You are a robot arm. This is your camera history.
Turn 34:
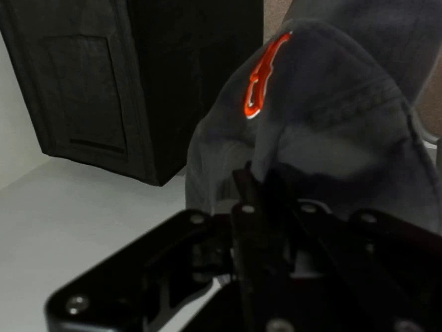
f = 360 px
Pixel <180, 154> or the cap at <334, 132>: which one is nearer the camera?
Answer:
The cap at <334, 132>.
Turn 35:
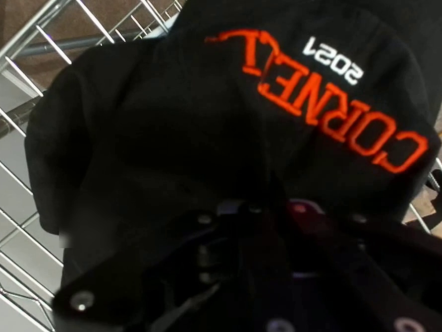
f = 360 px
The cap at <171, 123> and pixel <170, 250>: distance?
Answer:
84 millimeters.
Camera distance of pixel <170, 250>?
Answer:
104 millimeters.
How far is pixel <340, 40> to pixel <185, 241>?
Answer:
118 millimeters.
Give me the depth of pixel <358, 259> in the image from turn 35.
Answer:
97 millimeters.
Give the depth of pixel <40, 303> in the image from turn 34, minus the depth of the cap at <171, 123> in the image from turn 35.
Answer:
633 millimeters.
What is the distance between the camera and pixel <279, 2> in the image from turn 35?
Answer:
169 millimeters.
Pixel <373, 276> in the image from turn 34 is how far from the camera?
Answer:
90 millimeters.
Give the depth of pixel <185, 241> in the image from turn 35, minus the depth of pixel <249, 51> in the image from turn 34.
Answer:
-1189 millimeters.
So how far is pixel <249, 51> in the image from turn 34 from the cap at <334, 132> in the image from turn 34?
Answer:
1207 millimeters.
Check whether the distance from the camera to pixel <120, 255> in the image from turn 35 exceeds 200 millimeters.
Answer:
No.
